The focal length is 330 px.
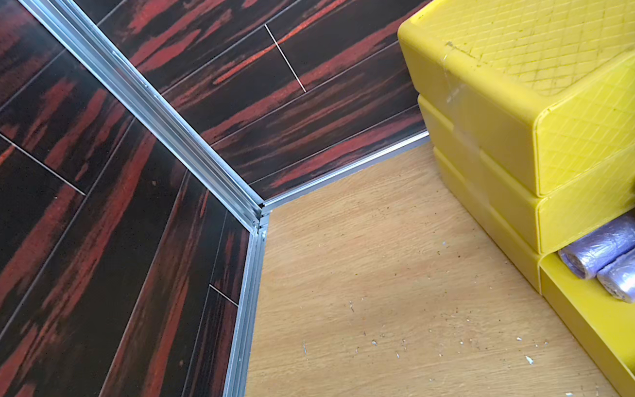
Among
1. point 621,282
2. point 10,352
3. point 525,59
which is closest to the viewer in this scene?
point 525,59

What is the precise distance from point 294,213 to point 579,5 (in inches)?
18.47

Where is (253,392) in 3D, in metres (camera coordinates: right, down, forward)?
(-0.089, 0.255, 0.429)

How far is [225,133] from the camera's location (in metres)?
0.59

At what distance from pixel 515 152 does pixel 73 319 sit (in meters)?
0.46

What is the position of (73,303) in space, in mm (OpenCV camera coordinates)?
(-277, 113, 361)

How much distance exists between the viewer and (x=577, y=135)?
208 millimetres

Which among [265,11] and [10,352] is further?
[265,11]

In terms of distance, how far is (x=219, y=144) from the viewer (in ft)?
2.01

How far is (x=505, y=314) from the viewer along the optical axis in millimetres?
339

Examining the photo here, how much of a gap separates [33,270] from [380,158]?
0.51m

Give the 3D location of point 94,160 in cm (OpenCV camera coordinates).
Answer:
(-29.7, -4.5, 44.6)

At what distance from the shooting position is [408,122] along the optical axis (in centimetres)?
57.4

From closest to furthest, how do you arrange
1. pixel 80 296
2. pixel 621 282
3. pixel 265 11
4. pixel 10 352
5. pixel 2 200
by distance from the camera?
1. pixel 621 282
2. pixel 10 352
3. pixel 2 200
4. pixel 80 296
5. pixel 265 11

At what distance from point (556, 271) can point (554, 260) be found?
0.01m

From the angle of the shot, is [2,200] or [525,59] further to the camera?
[2,200]

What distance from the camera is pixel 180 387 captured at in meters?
0.44

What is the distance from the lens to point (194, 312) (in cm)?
50.5

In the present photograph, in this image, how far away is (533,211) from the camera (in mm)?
247

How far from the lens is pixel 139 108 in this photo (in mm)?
527

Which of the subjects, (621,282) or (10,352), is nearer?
(621,282)

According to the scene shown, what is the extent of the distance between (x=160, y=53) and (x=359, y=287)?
1.411 feet

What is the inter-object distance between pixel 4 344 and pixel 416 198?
50.6cm
